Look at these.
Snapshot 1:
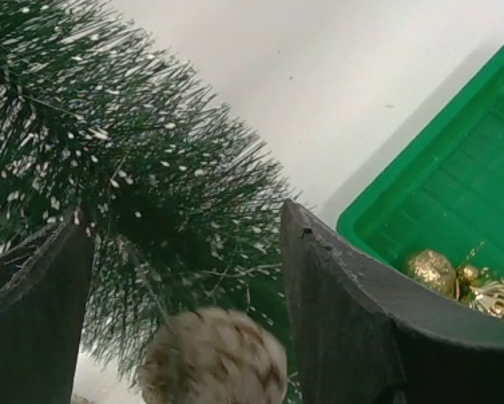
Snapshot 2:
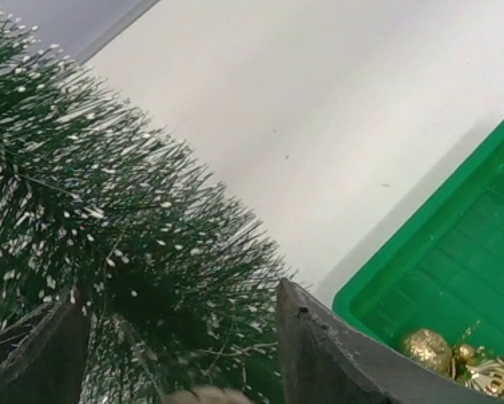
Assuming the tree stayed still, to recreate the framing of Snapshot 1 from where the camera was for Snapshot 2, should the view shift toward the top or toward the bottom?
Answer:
toward the bottom
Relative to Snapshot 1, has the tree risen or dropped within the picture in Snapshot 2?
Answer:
dropped
